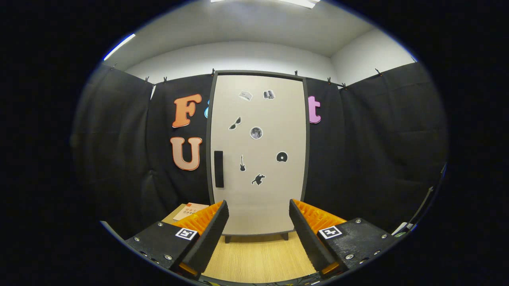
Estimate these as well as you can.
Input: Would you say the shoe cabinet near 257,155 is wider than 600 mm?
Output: No
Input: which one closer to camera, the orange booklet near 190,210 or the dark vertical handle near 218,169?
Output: dark vertical handle
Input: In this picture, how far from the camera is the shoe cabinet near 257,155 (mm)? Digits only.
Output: 450
